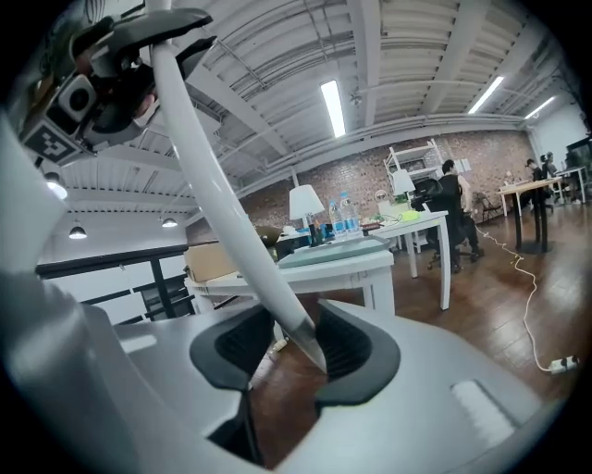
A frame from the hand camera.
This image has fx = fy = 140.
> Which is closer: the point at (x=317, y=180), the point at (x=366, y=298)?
the point at (x=366, y=298)
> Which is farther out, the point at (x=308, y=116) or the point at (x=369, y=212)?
the point at (x=369, y=212)
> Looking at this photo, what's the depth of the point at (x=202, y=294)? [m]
0.54 m
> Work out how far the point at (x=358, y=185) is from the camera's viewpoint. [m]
2.84 m
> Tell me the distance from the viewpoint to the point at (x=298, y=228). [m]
3.42 m
